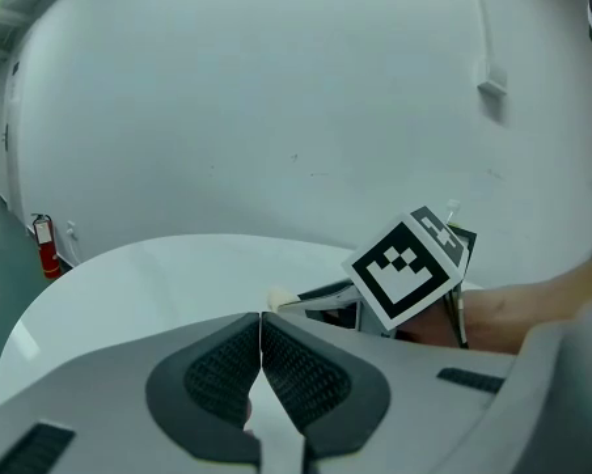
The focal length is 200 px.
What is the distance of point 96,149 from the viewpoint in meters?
0.564

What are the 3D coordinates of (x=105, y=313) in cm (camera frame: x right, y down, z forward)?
(-23.4, 10.8, 17.7)

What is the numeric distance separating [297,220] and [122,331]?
487 mm

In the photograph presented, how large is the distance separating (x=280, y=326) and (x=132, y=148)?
84.5cm

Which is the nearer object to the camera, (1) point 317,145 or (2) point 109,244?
(1) point 317,145

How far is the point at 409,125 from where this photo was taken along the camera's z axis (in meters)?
0.462

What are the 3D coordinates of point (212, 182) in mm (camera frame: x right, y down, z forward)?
(-257, -169, 567)

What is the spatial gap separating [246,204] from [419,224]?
0.511 m

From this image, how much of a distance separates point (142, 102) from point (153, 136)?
154 mm

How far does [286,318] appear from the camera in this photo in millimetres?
103

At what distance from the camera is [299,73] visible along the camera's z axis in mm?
439

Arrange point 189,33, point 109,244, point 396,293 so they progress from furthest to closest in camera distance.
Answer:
point 109,244, point 189,33, point 396,293

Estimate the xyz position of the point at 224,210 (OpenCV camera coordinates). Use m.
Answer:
(-0.224, -0.083, 0.593)

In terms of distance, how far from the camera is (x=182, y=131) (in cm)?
51.8

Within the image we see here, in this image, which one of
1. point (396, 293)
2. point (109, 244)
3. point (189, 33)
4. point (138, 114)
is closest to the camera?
point (396, 293)

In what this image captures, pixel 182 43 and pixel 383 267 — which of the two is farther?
pixel 182 43

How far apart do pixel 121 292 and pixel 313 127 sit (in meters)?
0.555

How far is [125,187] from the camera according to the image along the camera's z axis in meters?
0.610

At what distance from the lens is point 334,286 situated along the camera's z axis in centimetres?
26.7

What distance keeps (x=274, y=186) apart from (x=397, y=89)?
0.436m

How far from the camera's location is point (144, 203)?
62.3 cm

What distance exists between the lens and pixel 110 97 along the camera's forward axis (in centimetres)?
47.9

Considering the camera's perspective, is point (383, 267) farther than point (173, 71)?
No
